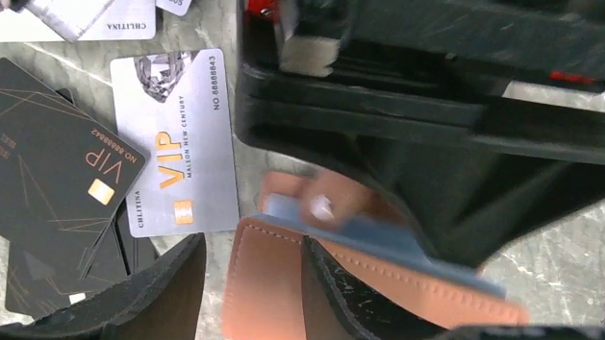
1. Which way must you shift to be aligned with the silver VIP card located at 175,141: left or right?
Left.
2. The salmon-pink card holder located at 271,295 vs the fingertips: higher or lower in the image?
Lower.
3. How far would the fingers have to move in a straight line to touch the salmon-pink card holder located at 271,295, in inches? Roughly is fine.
1 inch.
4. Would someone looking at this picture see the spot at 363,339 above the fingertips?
No.
